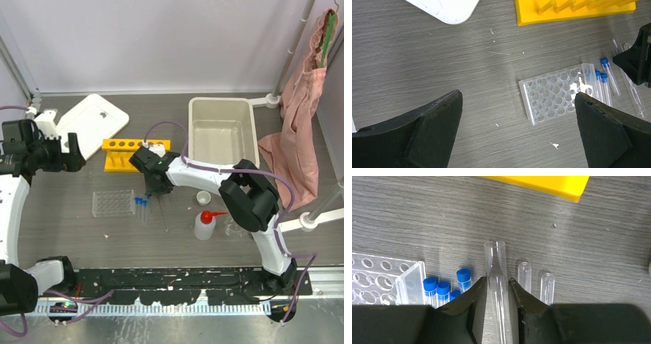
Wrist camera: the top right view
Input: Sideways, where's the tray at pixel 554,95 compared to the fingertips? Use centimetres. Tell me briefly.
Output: Should be 6.6 cm right.
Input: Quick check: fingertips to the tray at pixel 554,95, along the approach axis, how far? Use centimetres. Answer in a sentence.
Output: I'd say 11.1 cm.
